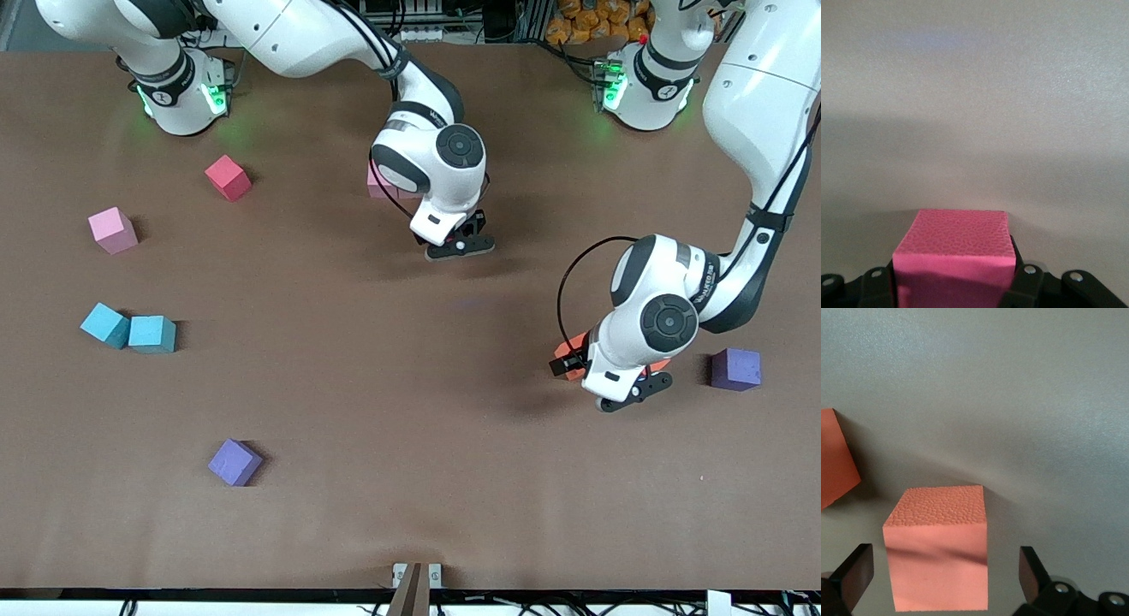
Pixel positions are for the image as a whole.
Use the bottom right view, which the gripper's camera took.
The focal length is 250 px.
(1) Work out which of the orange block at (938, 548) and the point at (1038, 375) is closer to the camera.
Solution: The orange block at (938, 548) is in front.
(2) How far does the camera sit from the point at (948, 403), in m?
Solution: 0.178 meters, roughly.
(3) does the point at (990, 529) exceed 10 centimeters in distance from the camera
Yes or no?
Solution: Yes.
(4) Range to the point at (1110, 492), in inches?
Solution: 7.8 inches from the camera.
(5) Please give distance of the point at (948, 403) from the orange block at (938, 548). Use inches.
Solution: About 3.9 inches apart.
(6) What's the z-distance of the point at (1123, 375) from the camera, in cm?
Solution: The depth is 17.5 centimeters.
